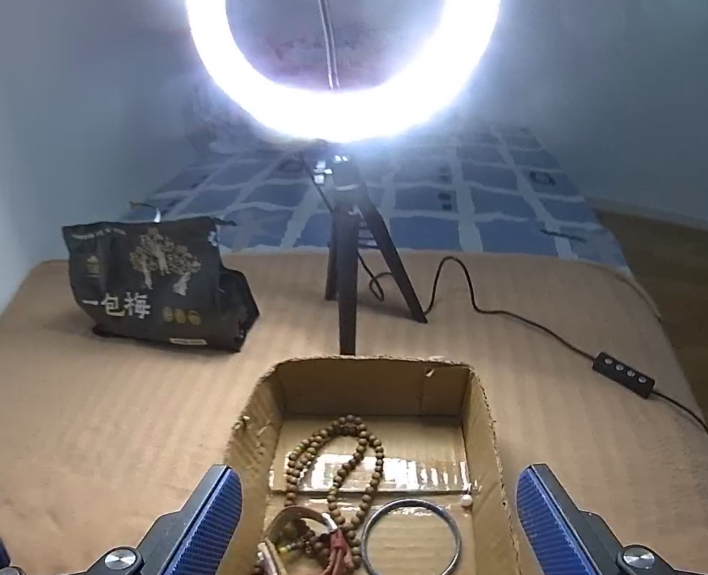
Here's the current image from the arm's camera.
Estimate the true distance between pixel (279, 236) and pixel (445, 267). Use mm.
The distance is about 278 mm.

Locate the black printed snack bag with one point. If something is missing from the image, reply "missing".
(155, 287)

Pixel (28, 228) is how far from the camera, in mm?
It's roughly 632 mm from the lens.

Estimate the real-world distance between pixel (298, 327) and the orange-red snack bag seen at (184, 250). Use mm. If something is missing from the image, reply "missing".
missing

